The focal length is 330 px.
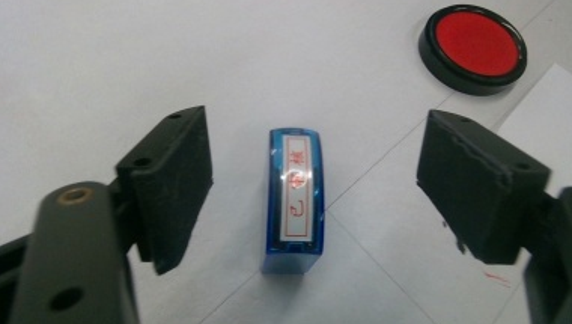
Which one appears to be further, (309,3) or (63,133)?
(309,3)

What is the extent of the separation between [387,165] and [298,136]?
7.9 cm

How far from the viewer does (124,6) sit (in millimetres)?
213

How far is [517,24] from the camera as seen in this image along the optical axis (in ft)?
0.78

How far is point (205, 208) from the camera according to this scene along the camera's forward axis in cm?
16.1

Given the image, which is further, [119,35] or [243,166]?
[119,35]

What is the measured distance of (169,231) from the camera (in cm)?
8.0

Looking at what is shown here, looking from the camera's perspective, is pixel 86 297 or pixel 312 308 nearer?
pixel 86 297

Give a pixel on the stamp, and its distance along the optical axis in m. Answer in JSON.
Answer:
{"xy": [295, 199], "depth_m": 0.109}

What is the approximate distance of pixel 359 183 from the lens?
0.17m

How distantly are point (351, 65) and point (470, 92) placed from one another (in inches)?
3.04

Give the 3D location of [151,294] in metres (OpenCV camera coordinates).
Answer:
(-0.059, 0.058, 0.143)

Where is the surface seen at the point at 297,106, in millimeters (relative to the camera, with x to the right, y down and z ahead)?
(7, -33, 192)

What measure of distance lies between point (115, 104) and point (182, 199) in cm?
12.2

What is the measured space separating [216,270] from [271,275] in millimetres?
25

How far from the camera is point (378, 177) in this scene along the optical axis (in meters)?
0.18

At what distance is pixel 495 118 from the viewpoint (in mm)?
199

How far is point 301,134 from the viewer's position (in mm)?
121
